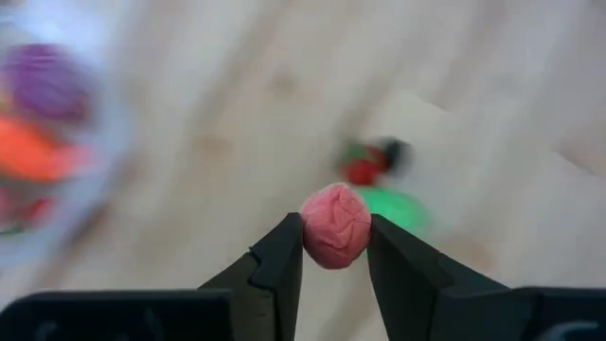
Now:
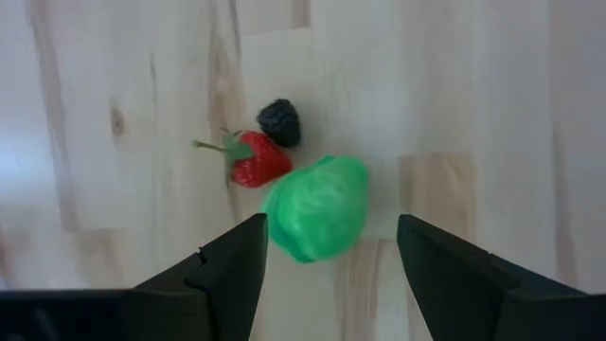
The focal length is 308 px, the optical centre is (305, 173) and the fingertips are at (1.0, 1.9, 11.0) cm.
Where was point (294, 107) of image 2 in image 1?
[406, 150]
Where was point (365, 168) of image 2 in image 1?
[421, 218]
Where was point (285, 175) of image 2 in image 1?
[369, 187]
